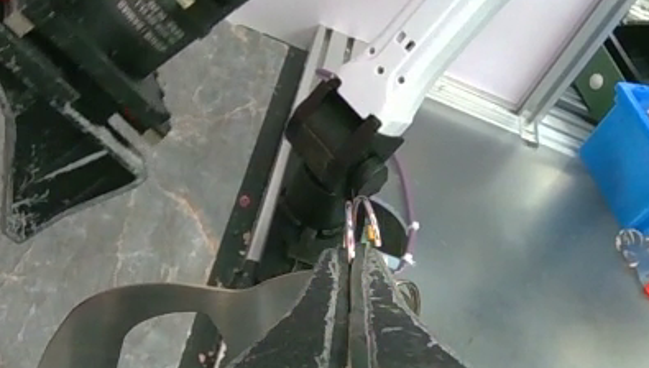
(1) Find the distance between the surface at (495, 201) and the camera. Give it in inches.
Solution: ~31.4 inches
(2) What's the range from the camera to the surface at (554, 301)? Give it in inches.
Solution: ~28.5 inches
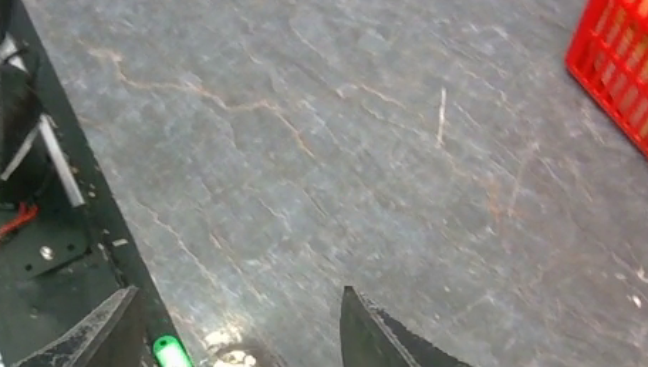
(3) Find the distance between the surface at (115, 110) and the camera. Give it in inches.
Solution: ~23.4 inches
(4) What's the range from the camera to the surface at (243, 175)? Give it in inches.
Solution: ~22.4 inches
